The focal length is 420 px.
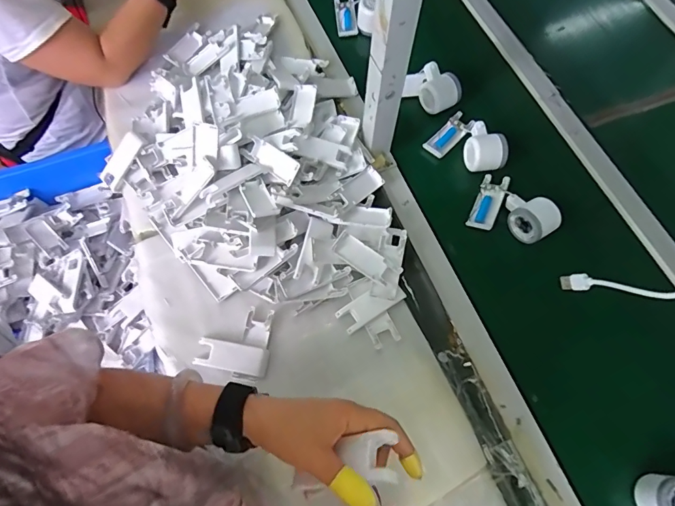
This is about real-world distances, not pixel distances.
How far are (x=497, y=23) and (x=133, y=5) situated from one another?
67.1 centimetres

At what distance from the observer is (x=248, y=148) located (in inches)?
26.36

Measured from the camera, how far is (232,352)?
591mm

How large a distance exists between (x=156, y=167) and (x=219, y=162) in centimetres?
12.3

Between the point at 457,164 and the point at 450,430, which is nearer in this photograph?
the point at 450,430

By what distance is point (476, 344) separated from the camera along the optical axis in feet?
2.035

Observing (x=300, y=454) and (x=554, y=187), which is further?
(x=554, y=187)

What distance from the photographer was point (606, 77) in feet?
5.322

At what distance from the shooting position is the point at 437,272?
0.672m

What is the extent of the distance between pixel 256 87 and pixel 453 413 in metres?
0.591

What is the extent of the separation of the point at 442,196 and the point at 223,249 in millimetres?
375

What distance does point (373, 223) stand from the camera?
65.3cm

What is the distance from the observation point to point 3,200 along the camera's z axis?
767mm

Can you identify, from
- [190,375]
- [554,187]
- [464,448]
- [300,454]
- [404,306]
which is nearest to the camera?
[300,454]

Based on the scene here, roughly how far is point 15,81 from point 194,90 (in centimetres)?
36.3

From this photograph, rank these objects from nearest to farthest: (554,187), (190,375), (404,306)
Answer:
(190,375) → (404,306) → (554,187)

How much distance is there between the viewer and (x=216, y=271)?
61.2cm

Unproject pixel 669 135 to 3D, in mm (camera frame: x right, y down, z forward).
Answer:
(667, -236, 873)

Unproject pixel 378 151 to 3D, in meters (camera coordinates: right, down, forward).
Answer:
(0.071, -0.176, 0.725)

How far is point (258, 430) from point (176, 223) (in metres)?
0.381

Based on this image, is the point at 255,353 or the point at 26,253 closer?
the point at 255,353

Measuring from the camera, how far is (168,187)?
65.8 cm

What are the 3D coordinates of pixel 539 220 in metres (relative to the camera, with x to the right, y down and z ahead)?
(0.314, -0.051, 0.665)
